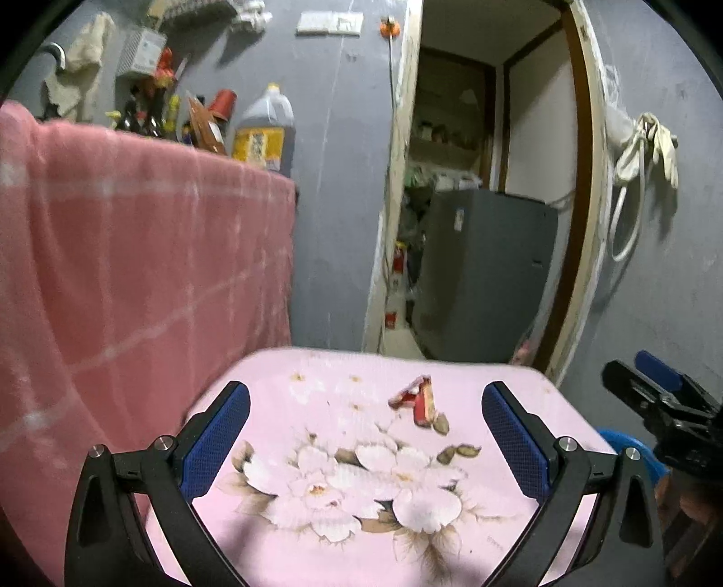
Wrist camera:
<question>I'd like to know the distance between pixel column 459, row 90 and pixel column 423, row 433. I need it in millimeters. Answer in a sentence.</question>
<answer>The distance of pixel column 459, row 90 from pixel column 423, row 433 is about 2261 millimeters.</answer>
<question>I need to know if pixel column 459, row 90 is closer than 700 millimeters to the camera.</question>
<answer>no</answer>
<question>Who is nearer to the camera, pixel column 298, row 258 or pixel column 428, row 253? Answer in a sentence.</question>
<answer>Between pixel column 298, row 258 and pixel column 428, row 253, the one that comes first in depth is pixel column 298, row 258.</answer>
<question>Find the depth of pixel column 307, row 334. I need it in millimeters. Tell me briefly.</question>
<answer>The depth at pixel column 307, row 334 is 744 millimeters.</answer>
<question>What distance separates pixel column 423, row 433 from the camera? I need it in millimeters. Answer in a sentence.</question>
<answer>From the viewpoint of this photo, pixel column 423, row 433 is 253 millimeters away.</answer>
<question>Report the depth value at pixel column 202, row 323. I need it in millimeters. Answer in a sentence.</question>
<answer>Looking through the camera, pixel column 202, row 323 is about 252 millimeters away.</answer>
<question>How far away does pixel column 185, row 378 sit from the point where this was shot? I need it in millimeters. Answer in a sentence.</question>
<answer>The range from the camera to pixel column 185, row 378 is 226 millimeters.</answer>
